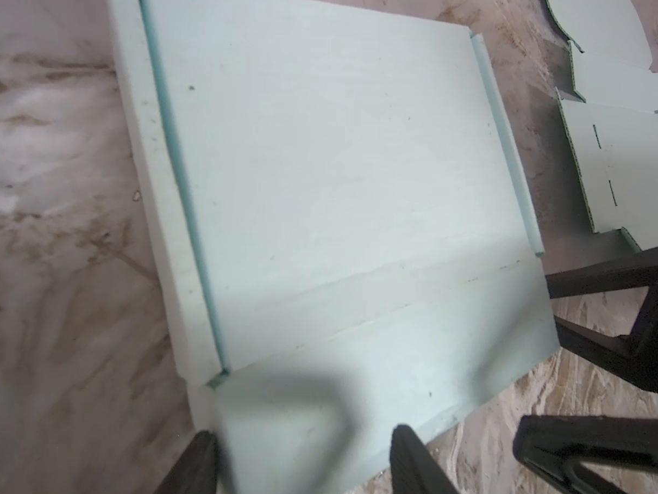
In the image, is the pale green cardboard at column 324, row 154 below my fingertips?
no
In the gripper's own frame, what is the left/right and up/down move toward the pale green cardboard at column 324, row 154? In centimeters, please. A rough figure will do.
right: 1; up: 6
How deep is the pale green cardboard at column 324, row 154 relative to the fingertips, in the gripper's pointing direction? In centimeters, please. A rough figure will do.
5
